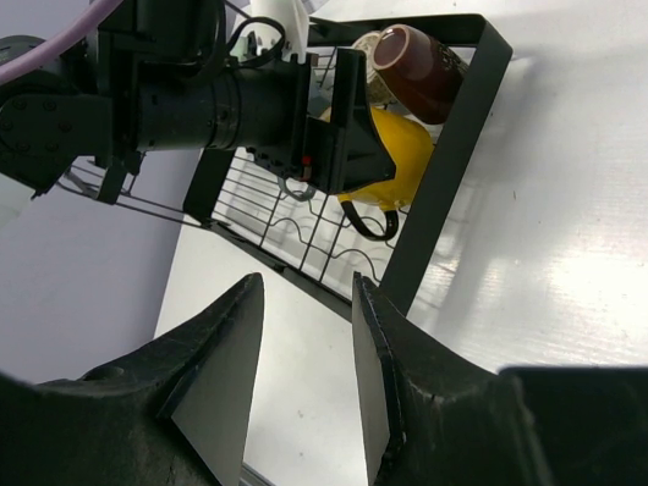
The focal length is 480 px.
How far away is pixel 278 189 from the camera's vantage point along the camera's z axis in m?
0.63

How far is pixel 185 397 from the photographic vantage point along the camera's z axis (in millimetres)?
73

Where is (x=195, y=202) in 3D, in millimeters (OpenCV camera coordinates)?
(-191, -61, 709)

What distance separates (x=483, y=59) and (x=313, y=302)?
0.31m

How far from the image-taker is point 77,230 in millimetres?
763

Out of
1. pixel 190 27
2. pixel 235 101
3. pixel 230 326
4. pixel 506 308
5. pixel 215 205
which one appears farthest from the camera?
pixel 215 205

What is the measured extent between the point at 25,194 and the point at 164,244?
610mm

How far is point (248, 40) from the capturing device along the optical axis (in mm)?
329

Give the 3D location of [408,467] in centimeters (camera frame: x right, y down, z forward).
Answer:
(1.1, 2.8, 6.1)

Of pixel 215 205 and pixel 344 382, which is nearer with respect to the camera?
pixel 344 382

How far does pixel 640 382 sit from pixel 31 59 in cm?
26.9

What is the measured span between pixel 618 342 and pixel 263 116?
0.29 meters

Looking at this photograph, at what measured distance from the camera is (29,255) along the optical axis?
0.72 m

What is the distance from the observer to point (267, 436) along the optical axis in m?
0.56

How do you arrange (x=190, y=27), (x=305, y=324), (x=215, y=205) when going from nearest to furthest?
(x=190, y=27)
(x=305, y=324)
(x=215, y=205)

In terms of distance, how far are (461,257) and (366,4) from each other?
1.235 feet

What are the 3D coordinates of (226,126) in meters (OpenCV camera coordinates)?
(-0.062, -0.075, 0.305)

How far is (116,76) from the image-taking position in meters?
0.26

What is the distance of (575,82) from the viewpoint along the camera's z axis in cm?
39.5

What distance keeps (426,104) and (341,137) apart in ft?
0.47

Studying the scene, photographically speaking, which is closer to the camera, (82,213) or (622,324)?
(622,324)

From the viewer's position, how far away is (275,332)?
0.60m

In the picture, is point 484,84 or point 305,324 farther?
point 305,324
